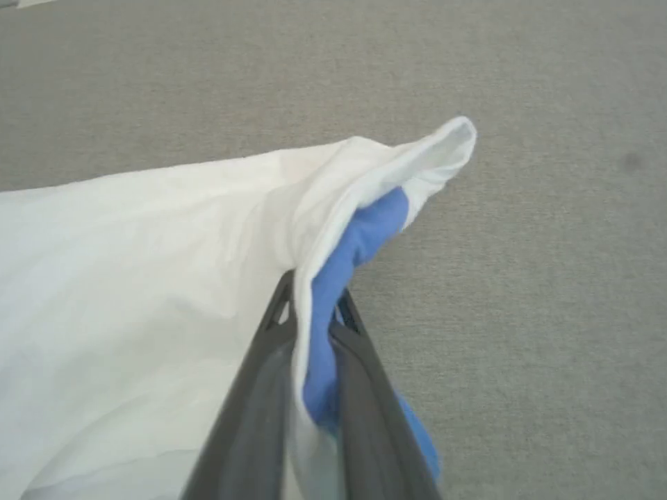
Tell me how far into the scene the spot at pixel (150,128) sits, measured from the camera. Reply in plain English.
Estimated at 234 millimeters.
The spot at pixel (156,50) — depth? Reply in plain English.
I'd estimate 261 millimeters.
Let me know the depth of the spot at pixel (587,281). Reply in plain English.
That's 205 millimeters.
